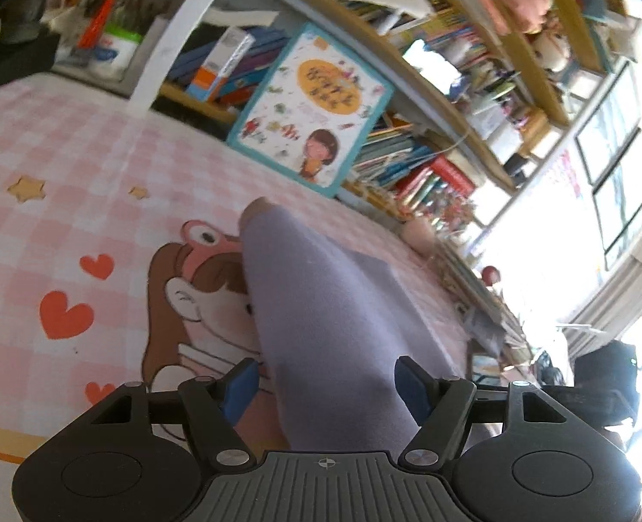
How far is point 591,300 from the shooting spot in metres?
2.641

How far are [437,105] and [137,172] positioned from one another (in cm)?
63.8

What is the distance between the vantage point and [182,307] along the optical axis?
0.196 metres

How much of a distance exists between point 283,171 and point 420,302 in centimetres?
33.4

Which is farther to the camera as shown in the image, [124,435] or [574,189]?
[574,189]

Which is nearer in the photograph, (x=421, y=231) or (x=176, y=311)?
(x=176, y=311)

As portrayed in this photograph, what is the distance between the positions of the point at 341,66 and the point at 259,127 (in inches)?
8.01

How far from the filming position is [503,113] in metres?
0.627

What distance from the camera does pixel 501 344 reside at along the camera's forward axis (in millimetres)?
549

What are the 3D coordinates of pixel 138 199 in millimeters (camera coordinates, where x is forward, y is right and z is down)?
(250, -162, -57)

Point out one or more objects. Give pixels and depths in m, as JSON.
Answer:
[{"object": "picture book", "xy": [310, 108], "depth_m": 0.553}]

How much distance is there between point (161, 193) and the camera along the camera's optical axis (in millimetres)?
281

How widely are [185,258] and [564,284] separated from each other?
2.819m

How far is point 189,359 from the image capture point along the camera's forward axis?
168mm

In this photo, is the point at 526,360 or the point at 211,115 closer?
the point at 211,115

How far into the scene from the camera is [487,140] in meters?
0.678

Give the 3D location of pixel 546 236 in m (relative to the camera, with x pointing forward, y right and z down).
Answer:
(1.558, 1.318, -0.171)

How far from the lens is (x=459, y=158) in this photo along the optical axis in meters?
0.796
